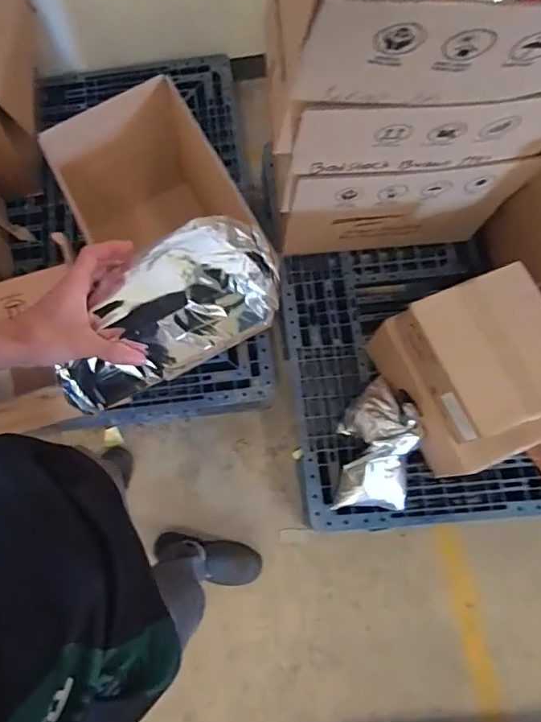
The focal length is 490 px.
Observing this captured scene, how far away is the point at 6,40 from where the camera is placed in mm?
1264

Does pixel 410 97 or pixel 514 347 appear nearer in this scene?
pixel 410 97

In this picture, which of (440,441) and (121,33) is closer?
(440,441)

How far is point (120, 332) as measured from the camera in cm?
41.9

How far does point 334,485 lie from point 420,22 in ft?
3.042

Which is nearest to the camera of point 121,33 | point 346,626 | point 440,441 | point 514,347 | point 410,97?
point 410,97

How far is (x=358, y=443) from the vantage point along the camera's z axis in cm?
122.9

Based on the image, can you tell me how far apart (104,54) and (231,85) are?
1.524ft

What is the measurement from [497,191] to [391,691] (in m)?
1.215

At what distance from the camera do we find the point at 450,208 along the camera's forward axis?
121.0cm

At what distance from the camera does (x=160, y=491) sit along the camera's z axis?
135.2 cm

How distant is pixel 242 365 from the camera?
51.35 inches

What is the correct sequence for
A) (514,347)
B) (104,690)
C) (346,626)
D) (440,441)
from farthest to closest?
(346,626), (440,441), (514,347), (104,690)

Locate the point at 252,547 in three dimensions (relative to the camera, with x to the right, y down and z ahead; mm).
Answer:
(-64, 500, 1305)

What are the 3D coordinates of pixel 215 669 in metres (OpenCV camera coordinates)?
(-0.151, 0.779, 1.216)

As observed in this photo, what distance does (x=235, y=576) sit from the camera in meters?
1.257

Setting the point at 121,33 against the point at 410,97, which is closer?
the point at 410,97

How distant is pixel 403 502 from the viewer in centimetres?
121.4

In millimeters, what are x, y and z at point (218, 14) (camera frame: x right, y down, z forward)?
(-188, -1117, 1596)

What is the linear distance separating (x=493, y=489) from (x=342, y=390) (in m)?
0.433

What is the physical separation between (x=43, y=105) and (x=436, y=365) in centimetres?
143.4

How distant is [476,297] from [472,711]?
1.015 meters

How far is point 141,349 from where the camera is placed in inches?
16.60
